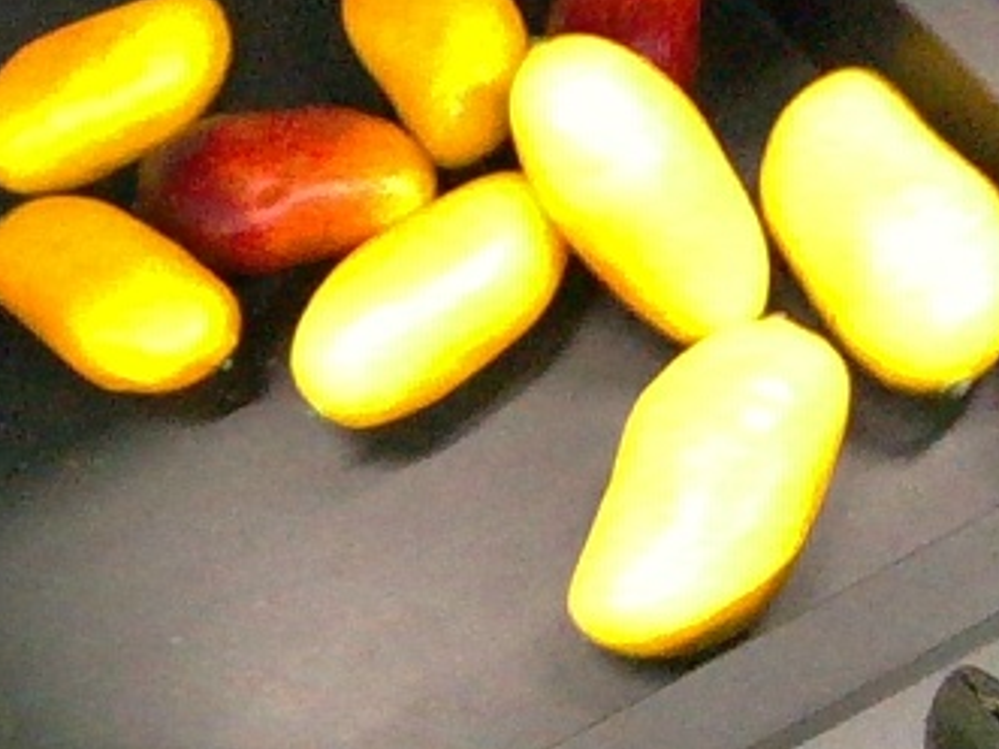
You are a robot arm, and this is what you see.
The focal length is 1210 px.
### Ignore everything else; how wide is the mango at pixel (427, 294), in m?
0.060

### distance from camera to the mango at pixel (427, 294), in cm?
39.8

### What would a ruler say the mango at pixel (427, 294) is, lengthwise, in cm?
10.1

